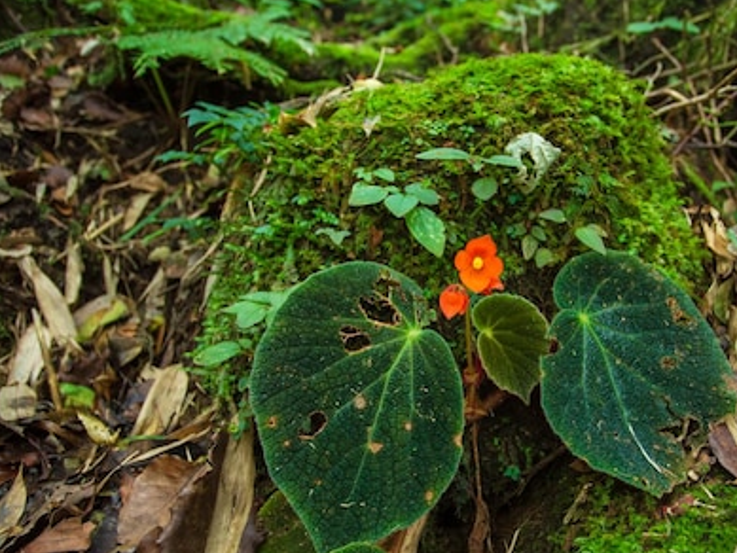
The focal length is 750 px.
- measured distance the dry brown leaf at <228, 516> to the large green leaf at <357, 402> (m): 0.106
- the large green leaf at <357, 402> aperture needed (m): 0.106
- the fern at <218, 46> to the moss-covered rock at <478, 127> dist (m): 0.250
